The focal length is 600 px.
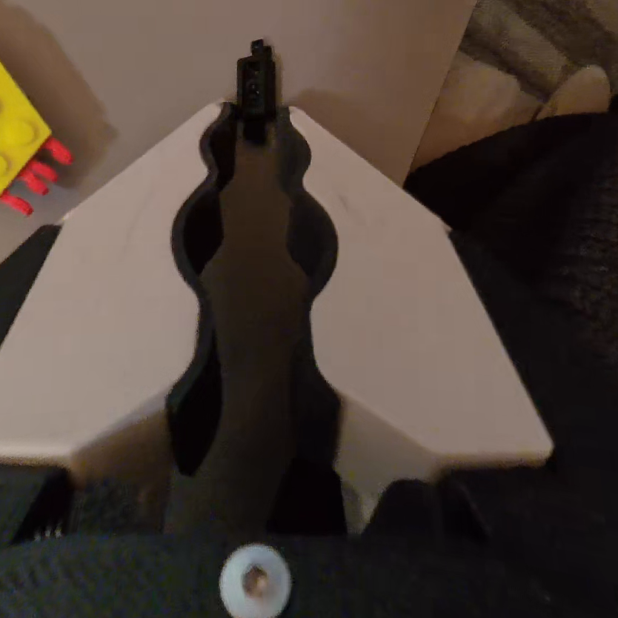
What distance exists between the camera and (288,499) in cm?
15.8

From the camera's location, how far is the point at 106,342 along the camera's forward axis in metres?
0.078

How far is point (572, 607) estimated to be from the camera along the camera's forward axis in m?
0.057

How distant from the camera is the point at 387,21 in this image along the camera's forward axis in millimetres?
167
